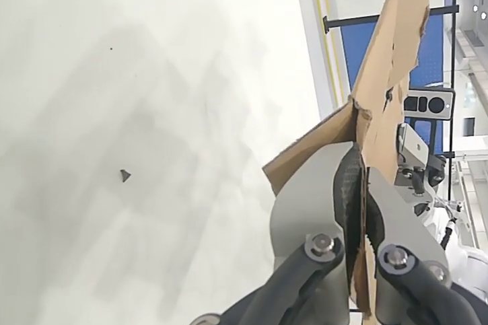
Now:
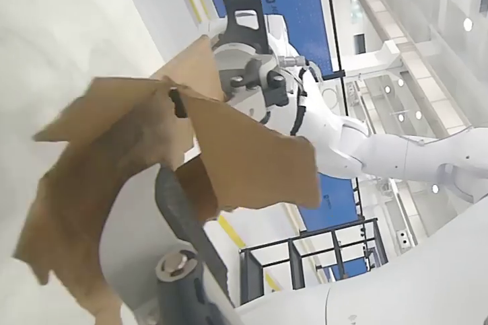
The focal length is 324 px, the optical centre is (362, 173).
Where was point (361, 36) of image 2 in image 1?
[471, 120]
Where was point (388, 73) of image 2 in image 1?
out of view
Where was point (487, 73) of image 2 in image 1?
out of view
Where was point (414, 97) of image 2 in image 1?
out of view
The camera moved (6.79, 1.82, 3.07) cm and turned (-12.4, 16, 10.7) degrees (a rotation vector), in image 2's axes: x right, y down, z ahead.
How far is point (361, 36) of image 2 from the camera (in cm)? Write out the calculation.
In image 1: (471, 120)
Lens distortion: small
Without the rotation = (471, 120) rotated by (12.4, -16, -10.7) degrees = (362, 37)
Shift in x = 362 - 361 = 1 px, too small to triangulate
Estimated depth ≈ 701.7 cm
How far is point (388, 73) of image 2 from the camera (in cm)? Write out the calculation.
In image 1: out of view, so can't triangulate
Estimated depth ≈ 708.7 cm
